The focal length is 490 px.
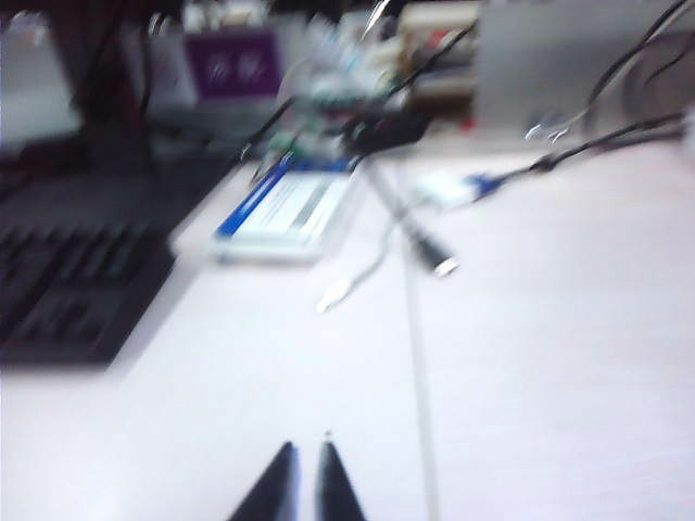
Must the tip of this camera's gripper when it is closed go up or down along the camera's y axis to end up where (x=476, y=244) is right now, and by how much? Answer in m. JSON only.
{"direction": "up", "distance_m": 0.053}

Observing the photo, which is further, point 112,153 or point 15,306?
point 112,153

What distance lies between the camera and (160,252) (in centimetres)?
41.9

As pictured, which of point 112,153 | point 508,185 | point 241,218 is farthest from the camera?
point 112,153

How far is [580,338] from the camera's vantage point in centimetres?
32.3

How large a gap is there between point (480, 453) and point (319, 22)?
0.647 m

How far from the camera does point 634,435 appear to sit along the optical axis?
0.846 feet

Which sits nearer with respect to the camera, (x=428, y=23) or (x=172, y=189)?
(x=172, y=189)

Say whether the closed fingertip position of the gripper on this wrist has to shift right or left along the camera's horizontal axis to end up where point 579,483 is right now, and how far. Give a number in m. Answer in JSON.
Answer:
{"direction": "right", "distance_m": 0.116}

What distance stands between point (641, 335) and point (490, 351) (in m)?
0.097

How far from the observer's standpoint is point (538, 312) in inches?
13.72

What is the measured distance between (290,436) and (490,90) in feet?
1.658

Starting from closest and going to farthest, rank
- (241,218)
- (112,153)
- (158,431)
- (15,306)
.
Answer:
(158,431) < (15,306) < (241,218) < (112,153)

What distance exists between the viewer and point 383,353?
328 millimetres

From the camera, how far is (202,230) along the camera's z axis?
50.5 centimetres

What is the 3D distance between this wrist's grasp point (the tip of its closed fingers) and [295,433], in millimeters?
195

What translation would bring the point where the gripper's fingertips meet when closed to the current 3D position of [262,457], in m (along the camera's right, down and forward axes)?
(-0.042, 0.068, 0.174)

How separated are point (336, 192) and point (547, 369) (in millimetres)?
278

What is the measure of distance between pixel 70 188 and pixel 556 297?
550mm

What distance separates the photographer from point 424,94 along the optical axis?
0.683 meters

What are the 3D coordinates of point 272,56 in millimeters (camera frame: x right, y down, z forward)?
(-101, -244, 588)

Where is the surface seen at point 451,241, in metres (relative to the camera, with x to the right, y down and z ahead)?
(0.085, -0.018, 0.442)

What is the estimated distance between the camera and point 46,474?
10.71 inches

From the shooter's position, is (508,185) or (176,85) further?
(176,85)

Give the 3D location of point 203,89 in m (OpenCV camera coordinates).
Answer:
(-0.189, -0.213, 0.611)

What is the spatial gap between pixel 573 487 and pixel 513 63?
1.664ft

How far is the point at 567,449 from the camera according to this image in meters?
0.255
